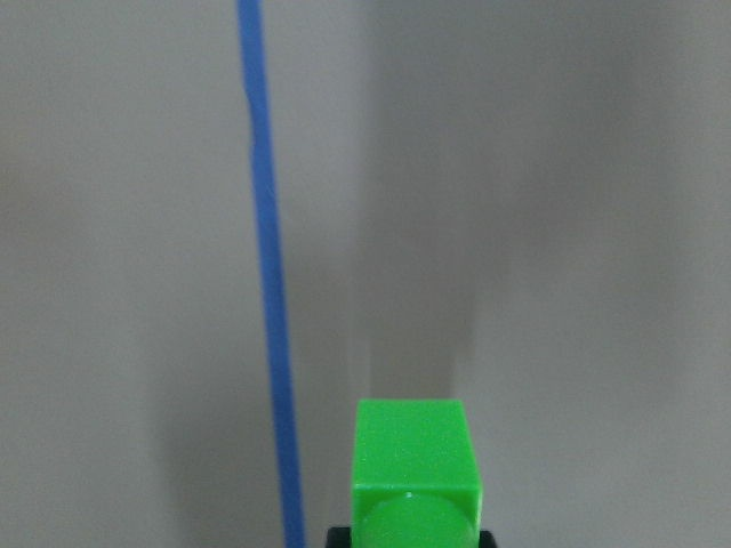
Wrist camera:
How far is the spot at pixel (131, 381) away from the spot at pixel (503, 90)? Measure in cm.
20.2
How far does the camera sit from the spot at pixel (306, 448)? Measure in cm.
23.3
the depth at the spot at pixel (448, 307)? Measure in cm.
21.9
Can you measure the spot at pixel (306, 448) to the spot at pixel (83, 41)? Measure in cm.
19.8
